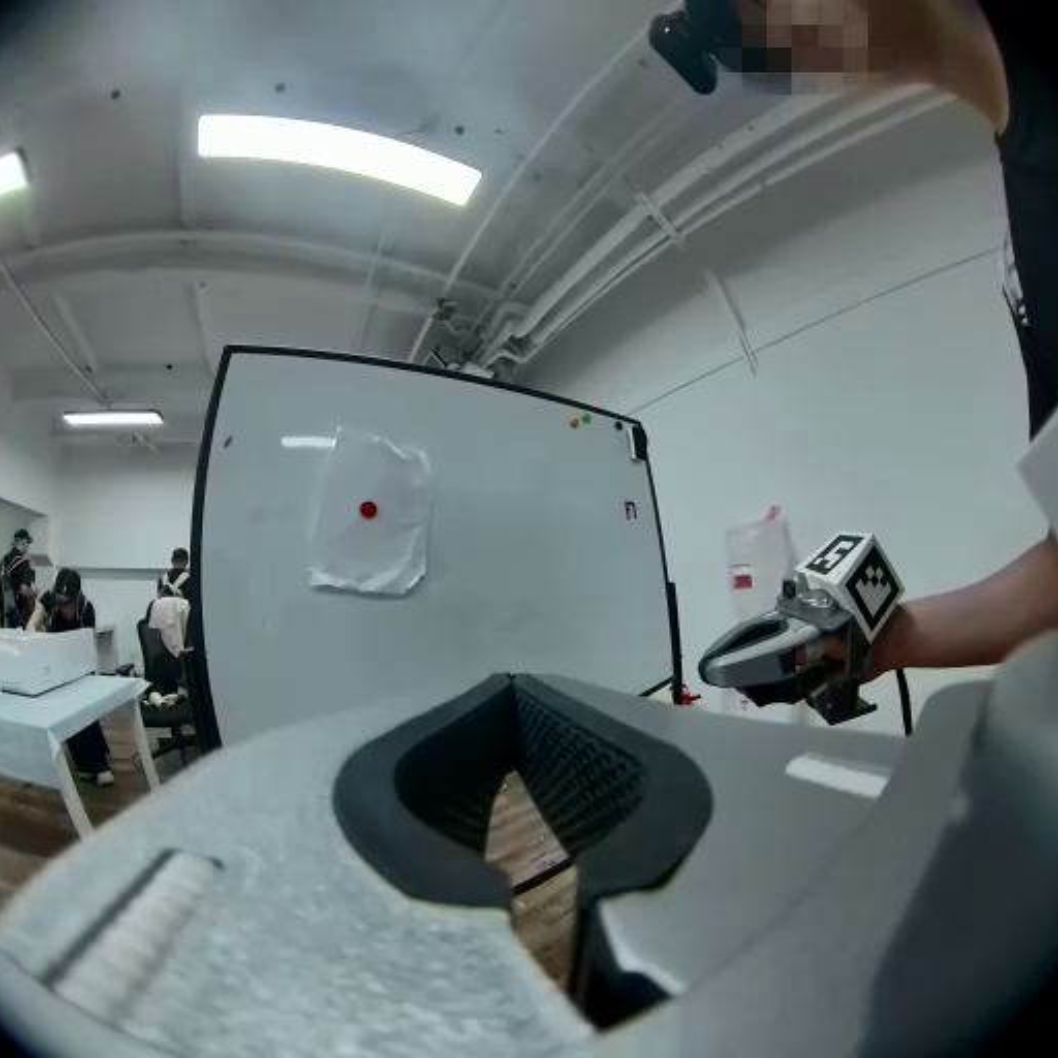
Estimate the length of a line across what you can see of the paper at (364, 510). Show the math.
Physical size ≈ 20.8 cm
Opposite edges: (317, 505), (428, 519)
Apparent size = sqrt((428 - 317)^2 + (519 - 505)^2) = 112 px
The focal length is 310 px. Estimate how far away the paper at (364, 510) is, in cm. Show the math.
Distance = focal length * physical size / apparent size = 310 * 20.8 / 112 = 57.6 cm
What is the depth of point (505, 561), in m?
0.678
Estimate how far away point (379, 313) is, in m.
2.281
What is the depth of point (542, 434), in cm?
80.0
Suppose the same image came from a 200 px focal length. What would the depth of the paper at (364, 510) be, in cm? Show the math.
Distance = focal length * physical size / apparent size = 200 * 20.8 / 112 = 37.1 cm
